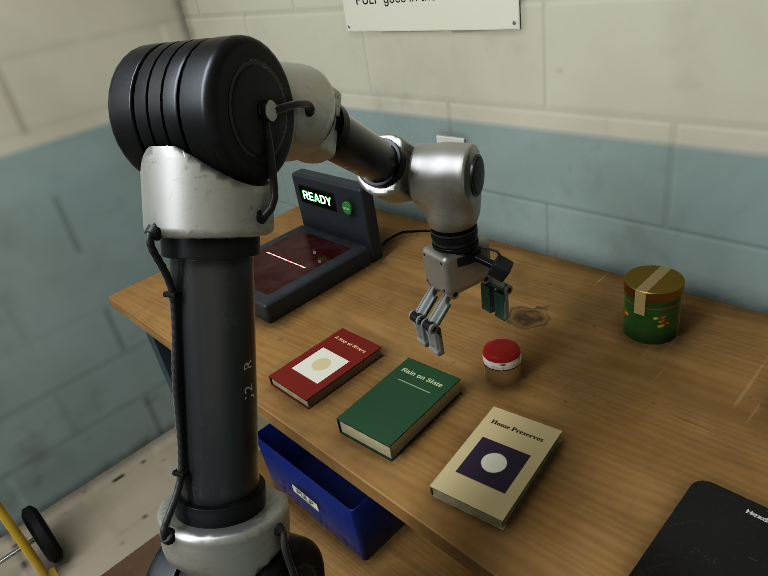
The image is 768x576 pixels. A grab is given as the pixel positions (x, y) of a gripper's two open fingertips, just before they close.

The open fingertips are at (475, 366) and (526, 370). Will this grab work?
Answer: Yes

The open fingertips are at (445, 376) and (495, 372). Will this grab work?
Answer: No

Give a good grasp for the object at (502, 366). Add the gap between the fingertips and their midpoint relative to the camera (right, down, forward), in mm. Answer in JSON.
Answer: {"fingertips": [[477, 363], [527, 361]], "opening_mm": 82, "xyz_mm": [195, 123, 1006]}

